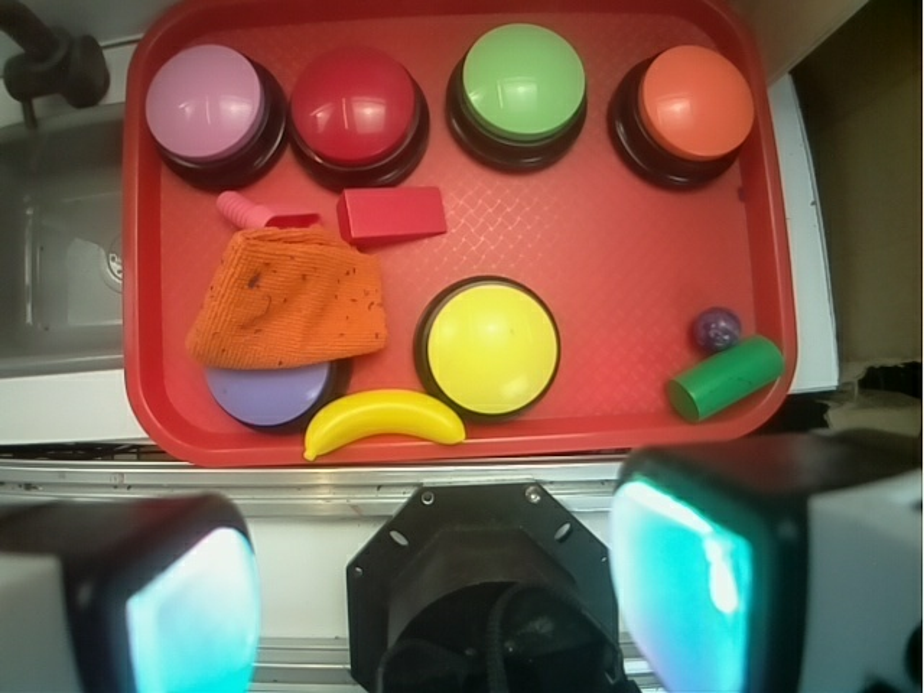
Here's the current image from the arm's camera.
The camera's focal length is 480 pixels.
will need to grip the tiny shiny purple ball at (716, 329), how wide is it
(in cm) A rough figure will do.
3 cm
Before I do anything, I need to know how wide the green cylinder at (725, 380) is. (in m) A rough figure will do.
0.03 m
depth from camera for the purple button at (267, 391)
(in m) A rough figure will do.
0.28 m
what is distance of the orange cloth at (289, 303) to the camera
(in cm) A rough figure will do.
24 cm
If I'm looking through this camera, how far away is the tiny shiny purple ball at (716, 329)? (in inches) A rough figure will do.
11 in
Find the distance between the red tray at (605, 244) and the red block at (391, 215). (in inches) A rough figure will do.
5 in
